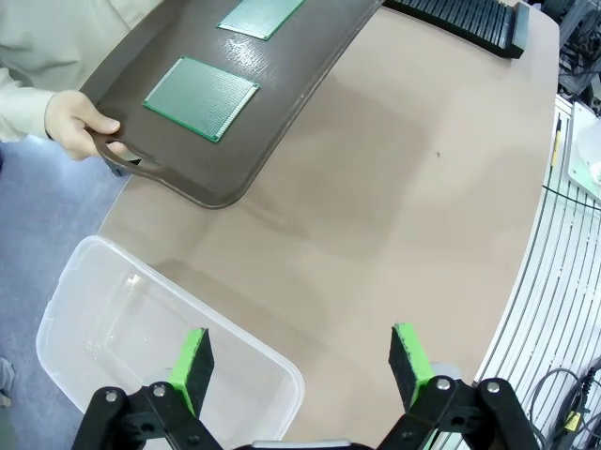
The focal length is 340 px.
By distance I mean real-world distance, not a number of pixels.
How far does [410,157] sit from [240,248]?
0.276 meters

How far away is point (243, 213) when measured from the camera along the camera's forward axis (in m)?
0.467

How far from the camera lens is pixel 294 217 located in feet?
1.511

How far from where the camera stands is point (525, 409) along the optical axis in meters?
0.482

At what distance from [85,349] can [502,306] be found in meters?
0.616

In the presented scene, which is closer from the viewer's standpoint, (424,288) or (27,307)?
(424,288)

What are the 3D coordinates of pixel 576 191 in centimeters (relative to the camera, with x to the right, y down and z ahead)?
(61.4, -8.5, 57.5)

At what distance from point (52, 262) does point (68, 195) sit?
0.356m

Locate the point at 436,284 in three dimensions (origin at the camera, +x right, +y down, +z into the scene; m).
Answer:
(0.181, 0.073, 0.426)

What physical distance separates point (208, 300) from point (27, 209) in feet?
5.727

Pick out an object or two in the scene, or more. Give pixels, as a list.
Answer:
- clear box (123, 319)

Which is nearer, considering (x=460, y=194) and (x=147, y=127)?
(x=147, y=127)

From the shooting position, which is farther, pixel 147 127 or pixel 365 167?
pixel 365 167

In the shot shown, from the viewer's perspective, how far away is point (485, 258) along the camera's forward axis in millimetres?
430

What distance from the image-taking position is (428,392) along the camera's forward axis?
3.57 inches

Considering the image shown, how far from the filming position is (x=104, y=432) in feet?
0.225

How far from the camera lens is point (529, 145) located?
1.533ft

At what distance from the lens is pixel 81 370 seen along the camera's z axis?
0.381m
